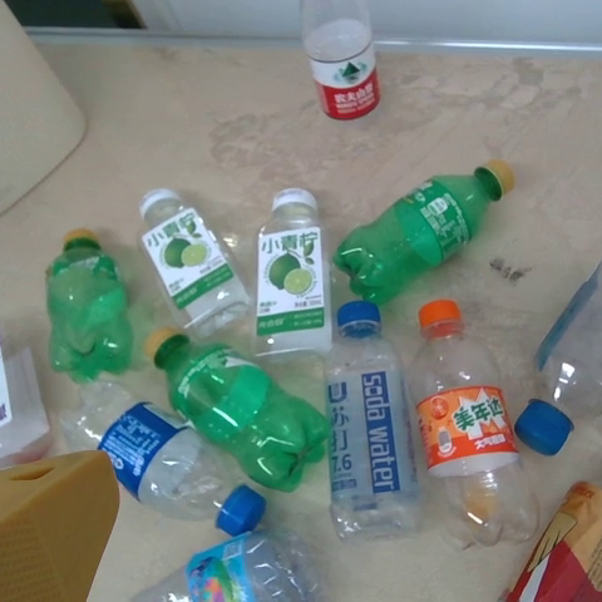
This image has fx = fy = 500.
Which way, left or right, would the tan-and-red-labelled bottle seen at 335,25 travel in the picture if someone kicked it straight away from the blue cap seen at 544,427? left
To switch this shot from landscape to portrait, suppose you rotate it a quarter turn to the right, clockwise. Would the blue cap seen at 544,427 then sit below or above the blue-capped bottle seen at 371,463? below
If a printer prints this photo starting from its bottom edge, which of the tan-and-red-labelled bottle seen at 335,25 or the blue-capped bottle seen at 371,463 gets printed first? the blue-capped bottle
